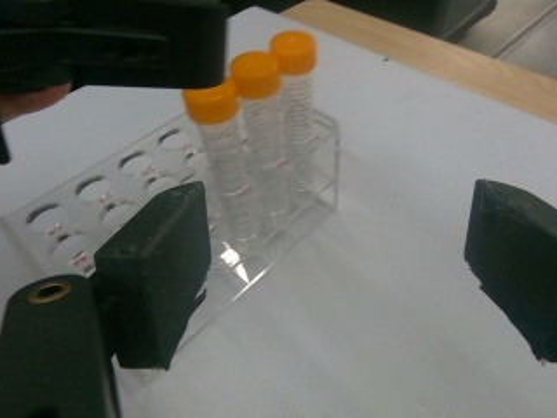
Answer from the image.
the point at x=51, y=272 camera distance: 16.4 centimeters.
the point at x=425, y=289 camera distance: 21.3 centimeters.
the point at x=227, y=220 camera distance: 18.6 centimeters.
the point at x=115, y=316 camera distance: 6.9 centimeters.
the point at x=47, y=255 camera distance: 17.0 centimeters.
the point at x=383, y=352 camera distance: 19.4 centimeters.
